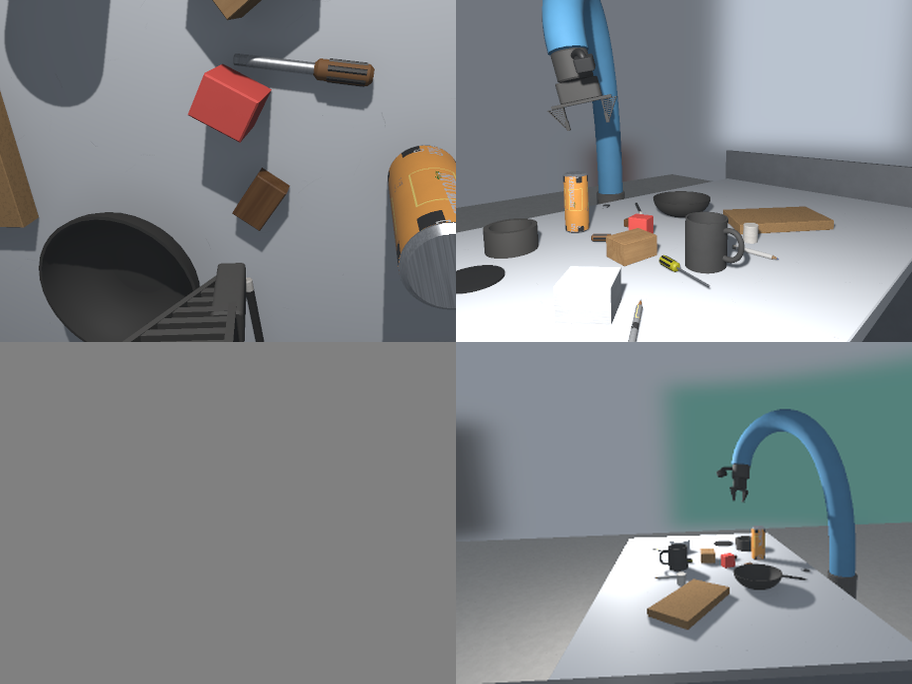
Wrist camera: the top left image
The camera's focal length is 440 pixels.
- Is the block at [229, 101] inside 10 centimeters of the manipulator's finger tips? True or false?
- false
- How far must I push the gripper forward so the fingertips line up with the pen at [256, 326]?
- 25.3 centimeters
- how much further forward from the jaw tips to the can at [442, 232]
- 9.7 centimeters
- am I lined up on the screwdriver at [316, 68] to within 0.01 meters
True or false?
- false
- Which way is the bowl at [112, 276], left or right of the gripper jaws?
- left
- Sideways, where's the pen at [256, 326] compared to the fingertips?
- left 3.5 centimeters
